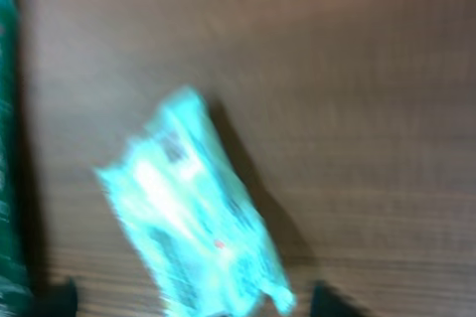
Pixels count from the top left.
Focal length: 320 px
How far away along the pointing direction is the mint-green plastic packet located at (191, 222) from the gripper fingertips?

approx. 0.072m

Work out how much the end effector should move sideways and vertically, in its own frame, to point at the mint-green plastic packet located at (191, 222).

0.002m left, then 0.020m down

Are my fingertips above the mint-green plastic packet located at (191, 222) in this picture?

no

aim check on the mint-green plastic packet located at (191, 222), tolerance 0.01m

no

